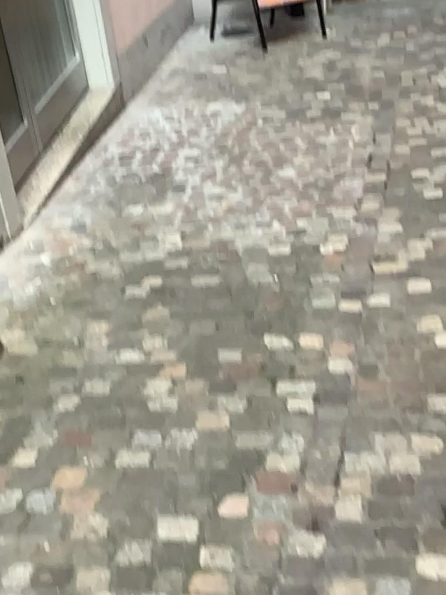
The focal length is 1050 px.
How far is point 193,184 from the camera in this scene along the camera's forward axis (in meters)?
4.82

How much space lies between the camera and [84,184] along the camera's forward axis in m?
4.98

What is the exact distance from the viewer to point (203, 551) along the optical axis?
2308 millimetres

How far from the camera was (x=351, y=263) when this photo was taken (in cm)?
378

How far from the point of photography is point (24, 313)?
361 cm

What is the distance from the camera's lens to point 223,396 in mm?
2934

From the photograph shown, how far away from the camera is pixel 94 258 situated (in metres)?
4.05

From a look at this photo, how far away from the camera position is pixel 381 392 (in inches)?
114

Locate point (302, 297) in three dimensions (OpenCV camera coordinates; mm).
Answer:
(265, 2, 3530)

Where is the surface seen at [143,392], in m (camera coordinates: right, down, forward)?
(-0.23, 0.27, 2.99)

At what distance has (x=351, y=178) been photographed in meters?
4.70
